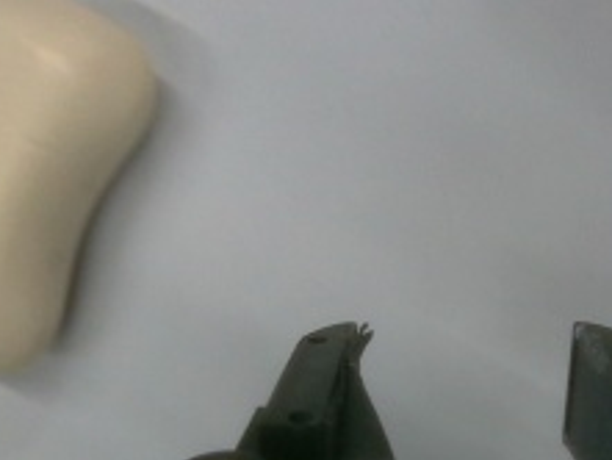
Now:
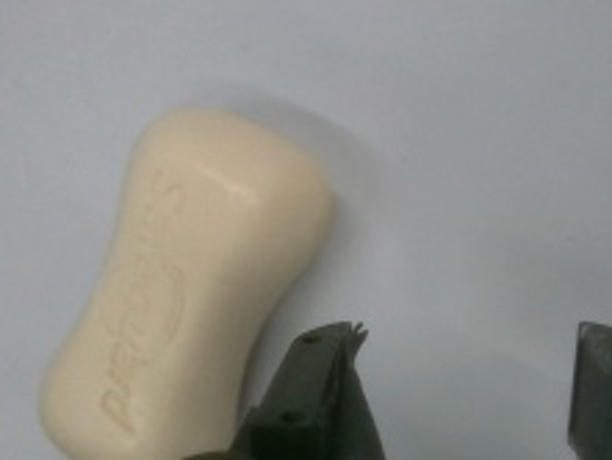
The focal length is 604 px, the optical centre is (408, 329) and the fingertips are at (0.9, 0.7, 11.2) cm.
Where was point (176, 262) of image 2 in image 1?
out of view
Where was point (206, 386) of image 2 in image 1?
[22, 252]
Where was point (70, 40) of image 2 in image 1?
out of view
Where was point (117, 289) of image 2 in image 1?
out of view
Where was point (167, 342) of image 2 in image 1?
out of view
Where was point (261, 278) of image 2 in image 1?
[78, 146]
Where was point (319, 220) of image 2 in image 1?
[143, 99]
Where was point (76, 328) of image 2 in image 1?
out of view
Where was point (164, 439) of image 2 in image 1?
out of view
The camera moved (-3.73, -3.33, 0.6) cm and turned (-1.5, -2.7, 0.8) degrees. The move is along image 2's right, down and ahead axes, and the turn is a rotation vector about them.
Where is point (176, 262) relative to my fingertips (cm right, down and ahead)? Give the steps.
In image 1: out of view, so can't triangulate
Depth ≈ 12.9 cm
Right of the camera = (x - centre x) * depth / focal length = (176 - 408) * 12.9 / 604 = -5.0 cm
Down from the camera = (y - centre y) * depth / focal length = (262 - 329) * 12.9 / 604 = -1.4 cm
From the fingertips = (right, down, depth) - fingertips = (-5.0, -1.4, 12.9) - (0.9, 0.7, 11.2) = (-5.9, -2.1, 1.7) cm
Between the fingers? no
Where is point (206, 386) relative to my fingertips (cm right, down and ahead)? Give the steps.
In image 1: (22, 252)
Lens distortion: small
With the camera's turn undone = (22, 252) rotated by (1.5, 2.7, -0.8) degrees = (59, 243)
Disparity in x = 59 - 206 = -147 px
Pixels from centre = 59 - 408 = -349 px
Depth = (focal length * move right - pixels from centre * move ahead) / disparity = (604 * (-3.73) - (-349) * 0.6) / (-147) = (-2252.92 - (-209.4)) / (-147) = -2043.52 / (-147) = 13.9 cm
Right of the camera = (x - centre x) * depth / focal length = (206 - 408) * 13.9 / 604 = -4.6 cm
Down from the camera = (y - centre y) * depth / focal length = (386 - 329) * 13.9 / 604 = 1.3 cm
From the fingertips = (right, down, depth) - fingertips = (-4.6, 1.3, 13.9) - (0.9, 0.7, 11.2) = (-5.5, 0.6, 2.7) cm
Between the fingers? no
